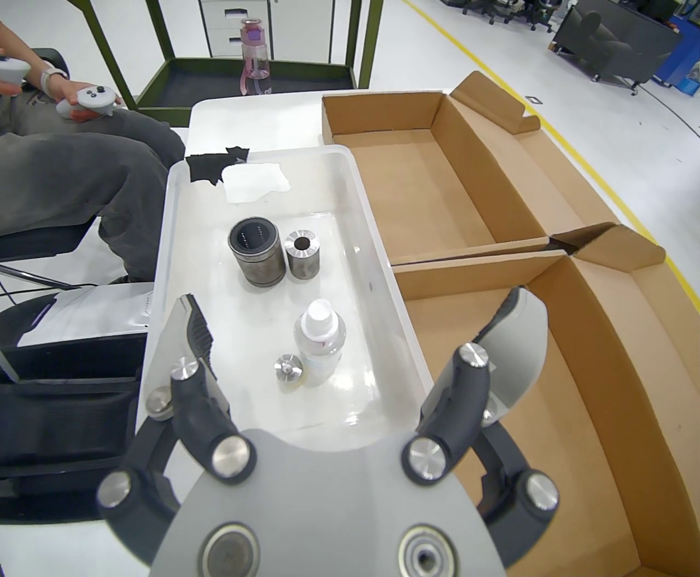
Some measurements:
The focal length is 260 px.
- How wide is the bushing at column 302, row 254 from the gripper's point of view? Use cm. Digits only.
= 3.5
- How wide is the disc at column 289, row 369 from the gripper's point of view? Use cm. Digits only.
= 2.3
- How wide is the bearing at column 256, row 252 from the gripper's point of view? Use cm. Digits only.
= 4.9
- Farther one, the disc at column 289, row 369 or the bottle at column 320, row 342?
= disc
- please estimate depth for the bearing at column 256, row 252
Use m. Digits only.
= 0.259
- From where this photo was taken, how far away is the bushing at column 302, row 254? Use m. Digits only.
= 0.284
